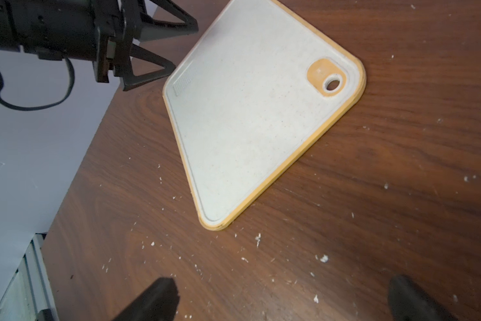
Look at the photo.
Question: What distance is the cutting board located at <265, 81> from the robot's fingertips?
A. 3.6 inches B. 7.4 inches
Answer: B.

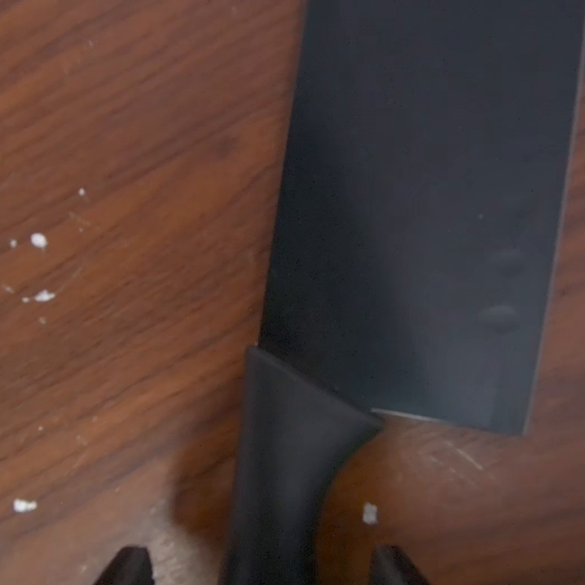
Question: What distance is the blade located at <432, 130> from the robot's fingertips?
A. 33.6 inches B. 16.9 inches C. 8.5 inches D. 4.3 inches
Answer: D.

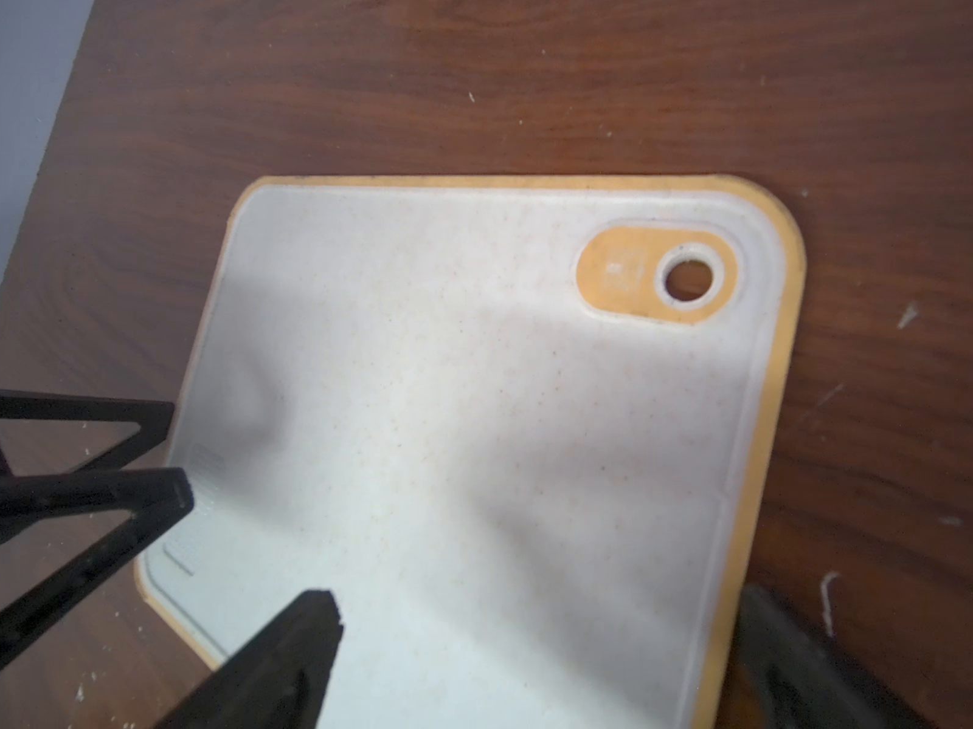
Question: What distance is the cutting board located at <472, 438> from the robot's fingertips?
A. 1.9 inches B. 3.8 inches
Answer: A.

